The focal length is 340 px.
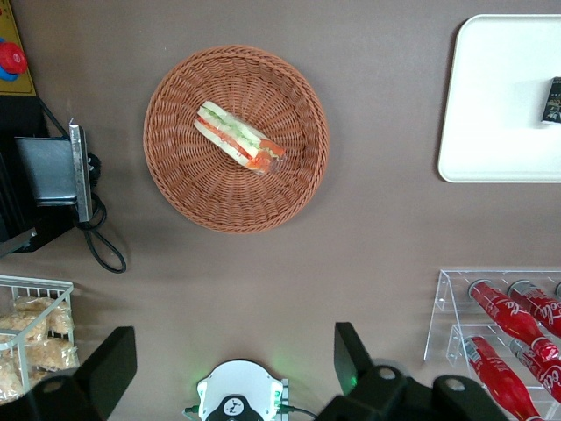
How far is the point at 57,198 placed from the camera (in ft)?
1.819

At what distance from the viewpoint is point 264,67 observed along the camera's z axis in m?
0.512

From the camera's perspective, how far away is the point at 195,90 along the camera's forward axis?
21.80 inches

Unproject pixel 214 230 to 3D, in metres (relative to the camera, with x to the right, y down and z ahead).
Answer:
(-0.130, 0.029, 0.646)

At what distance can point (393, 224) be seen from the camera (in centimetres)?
64.0

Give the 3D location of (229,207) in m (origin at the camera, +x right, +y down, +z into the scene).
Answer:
(-0.096, -0.013, 0.608)

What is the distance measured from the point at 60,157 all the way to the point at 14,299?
35.4cm

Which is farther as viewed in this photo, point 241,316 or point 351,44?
point 241,316

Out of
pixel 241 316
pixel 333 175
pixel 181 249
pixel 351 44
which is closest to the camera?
pixel 351 44

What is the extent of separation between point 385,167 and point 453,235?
0.640 feet

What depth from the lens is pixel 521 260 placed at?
665mm

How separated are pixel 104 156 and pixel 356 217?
0.467 metres

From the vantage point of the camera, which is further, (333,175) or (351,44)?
(333,175)

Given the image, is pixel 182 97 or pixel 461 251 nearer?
pixel 182 97

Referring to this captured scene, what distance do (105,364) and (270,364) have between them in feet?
2.241

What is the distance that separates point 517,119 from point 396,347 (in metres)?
0.499

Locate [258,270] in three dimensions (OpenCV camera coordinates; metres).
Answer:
(-0.049, 0.109, 0.670)

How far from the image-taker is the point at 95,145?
0.592 metres

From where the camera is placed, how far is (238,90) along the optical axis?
1.825 feet

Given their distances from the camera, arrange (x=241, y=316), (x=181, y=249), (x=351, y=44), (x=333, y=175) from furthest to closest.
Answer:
(x=241, y=316) → (x=181, y=249) → (x=333, y=175) → (x=351, y=44)

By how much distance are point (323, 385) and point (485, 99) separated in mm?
657

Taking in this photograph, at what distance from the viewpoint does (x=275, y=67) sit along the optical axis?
50.2cm

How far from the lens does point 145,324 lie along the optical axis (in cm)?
70.8
